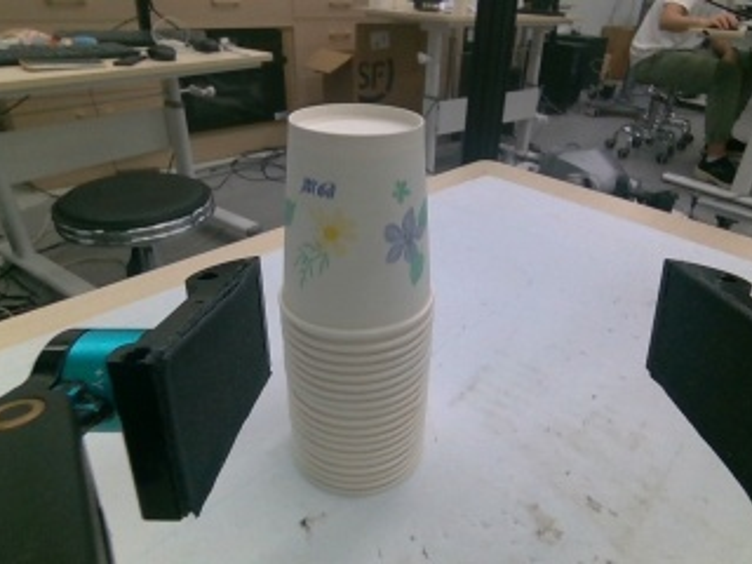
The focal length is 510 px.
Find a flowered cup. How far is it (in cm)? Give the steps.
Pixel: (356, 283)
Edge pixels: (356, 104), (356, 327)
Span in the image = 327 − 104 = 223 px
Physical span ≈ 9.3 cm
Depth = focal length × physical span ÷ span in the image = 510 × 9.3 ÷ 223 = 21.3 cm
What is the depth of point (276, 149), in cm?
278.8
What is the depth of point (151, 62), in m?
1.32
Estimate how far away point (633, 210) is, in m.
0.65
